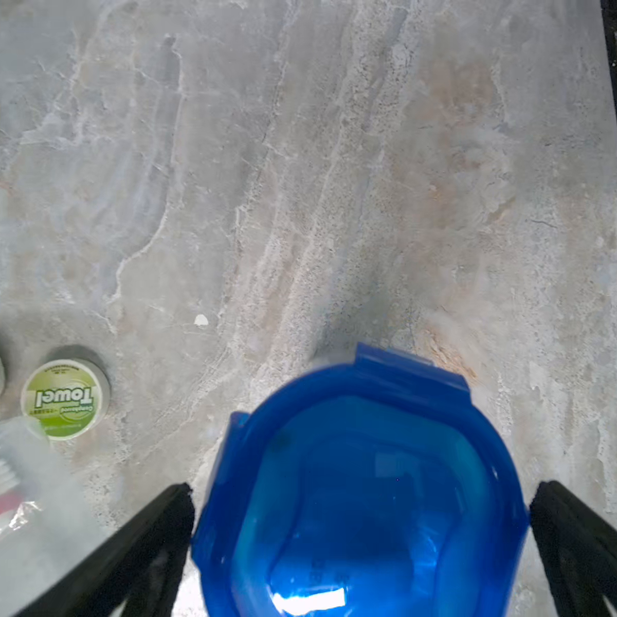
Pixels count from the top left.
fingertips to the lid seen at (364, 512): right by 2 millimeters, down by 1 millimeter, back by 2 millimeters
